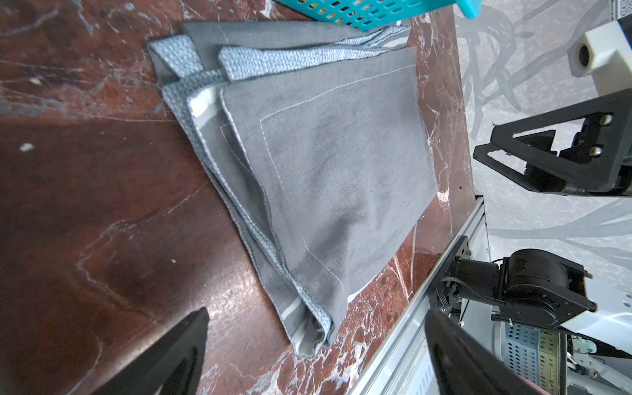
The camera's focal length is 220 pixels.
Gripper-to-basket near (360, 14) alignment offset, please.
A: left 38 mm, then down 131 mm
B: right 38 mm, then up 131 mm
C: left 38 mm, then up 131 mm
D: right 38 mm, then down 131 mm
B
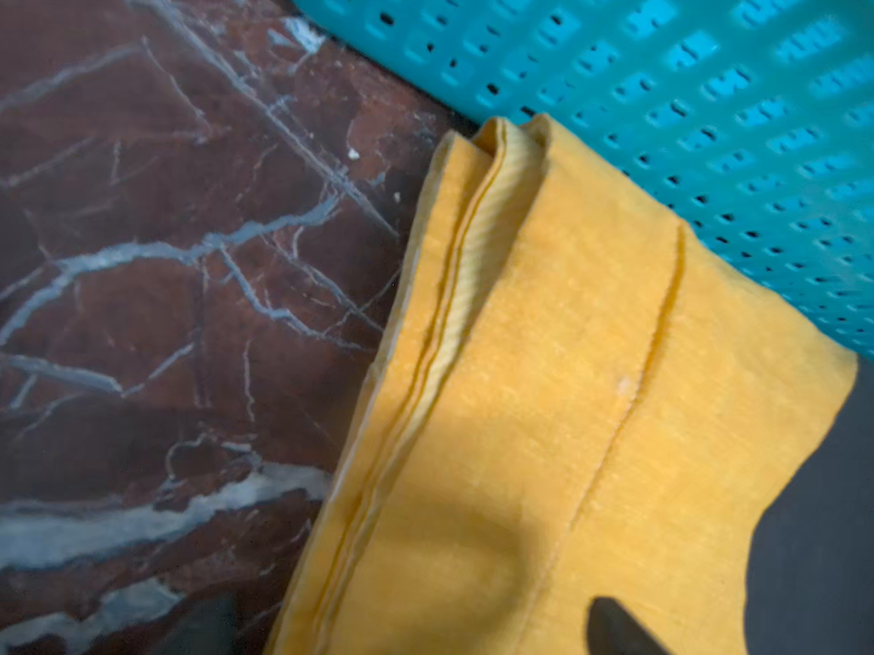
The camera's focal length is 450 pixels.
Gripper-to-basket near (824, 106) alignment offset, please.
A: right 81 mm, then down 91 mm
B: left 81 mm, then down 91 mm
C: left 81 mm, then up 91 mm
D: right 81 mm, then up 91 mm
D
